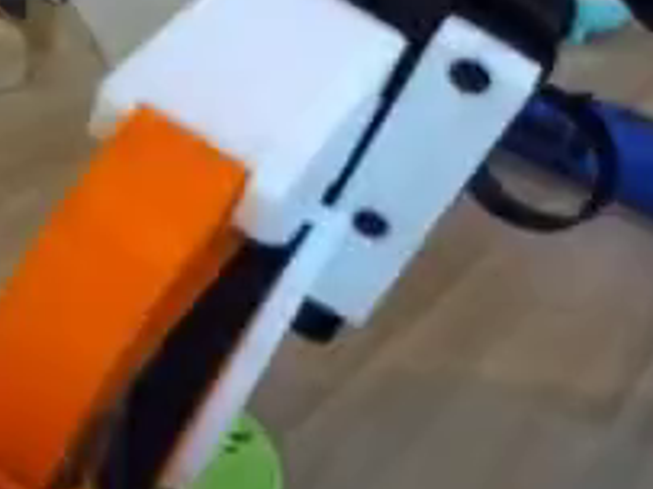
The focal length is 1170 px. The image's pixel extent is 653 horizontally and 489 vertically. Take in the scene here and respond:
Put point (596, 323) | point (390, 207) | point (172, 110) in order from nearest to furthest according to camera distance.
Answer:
1. point (172, 110)
2. point (390, 207)
3. point (596, 323)

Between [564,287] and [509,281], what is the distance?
0.084 feet

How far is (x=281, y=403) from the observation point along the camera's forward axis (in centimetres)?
44.6

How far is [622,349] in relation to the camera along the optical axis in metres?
0.53

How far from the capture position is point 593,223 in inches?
24.64

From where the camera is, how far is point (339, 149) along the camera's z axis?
18.9 centimetres

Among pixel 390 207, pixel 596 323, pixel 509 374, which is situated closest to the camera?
pixel 390 207

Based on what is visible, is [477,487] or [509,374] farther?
[509,374]

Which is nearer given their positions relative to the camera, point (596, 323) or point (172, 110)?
point (172, 110)

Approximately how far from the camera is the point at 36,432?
0.15 meters

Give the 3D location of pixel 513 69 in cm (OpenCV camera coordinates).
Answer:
(2.9, -2.8, 20.1)

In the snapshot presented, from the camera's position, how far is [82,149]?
583 mm

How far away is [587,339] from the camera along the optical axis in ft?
1.75

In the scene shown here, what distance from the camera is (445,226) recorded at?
591mm

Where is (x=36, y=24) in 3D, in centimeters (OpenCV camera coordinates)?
(-16.6, -12.7, 67.1)

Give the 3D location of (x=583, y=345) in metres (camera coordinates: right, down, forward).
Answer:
(0.109, 0.045, 0.527)

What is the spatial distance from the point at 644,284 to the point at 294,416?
219mm

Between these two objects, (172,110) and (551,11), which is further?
(551,11)

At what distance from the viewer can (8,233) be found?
19.93 inches

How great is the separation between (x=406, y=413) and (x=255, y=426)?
0.261 feet

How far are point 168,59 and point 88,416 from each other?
2.21 inches

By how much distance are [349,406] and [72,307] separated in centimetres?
31.3

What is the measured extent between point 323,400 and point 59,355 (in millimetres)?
312
